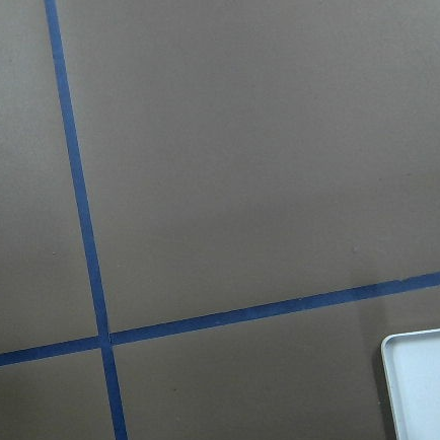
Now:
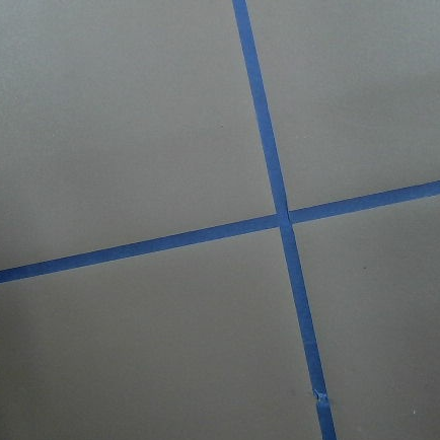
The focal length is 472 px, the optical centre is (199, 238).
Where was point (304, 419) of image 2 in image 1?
out of view
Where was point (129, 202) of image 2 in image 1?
out of view
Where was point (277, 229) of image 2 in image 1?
[98, 350]
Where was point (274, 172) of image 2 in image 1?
[97, 297]
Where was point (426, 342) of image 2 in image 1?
out of view
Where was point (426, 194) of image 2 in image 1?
[230, 321]
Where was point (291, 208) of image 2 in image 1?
[111, 330]
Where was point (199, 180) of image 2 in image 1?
[31, 303]
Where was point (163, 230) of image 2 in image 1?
out of view
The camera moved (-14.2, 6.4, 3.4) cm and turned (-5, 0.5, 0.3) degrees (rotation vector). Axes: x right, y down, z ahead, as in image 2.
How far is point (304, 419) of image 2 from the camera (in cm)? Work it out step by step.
In image 1: out of view, so can't triangulate
Estimated depth ≈ 34.6 cm
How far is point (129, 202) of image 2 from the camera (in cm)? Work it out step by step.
In image 1: out of view, so can't triangulate
Estimated depth ≈ 36.5 cm
